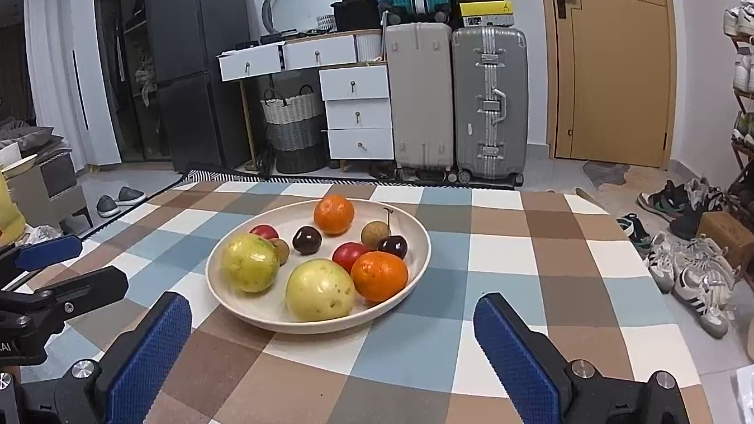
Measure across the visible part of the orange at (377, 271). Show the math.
Actual span ≈ 3.6 cm
Opposite edges: (368, 252), (391, 297)
Span in pixels = √((391 − 368)² + (297 − 252)²) = 51 px
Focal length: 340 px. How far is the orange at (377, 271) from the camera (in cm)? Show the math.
Depth = focal length × actual span ÷ span in pixels = 340 × 3.6 ÷ 51 = 24.0 cm
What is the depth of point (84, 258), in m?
0.369
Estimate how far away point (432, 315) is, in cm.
24.0
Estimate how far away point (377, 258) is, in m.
0.241
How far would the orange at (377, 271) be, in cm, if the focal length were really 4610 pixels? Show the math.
Depth = focal length × actual span ÷ span in pixels = 4610 × 3.6 ÷ 51 = 325.4 cm
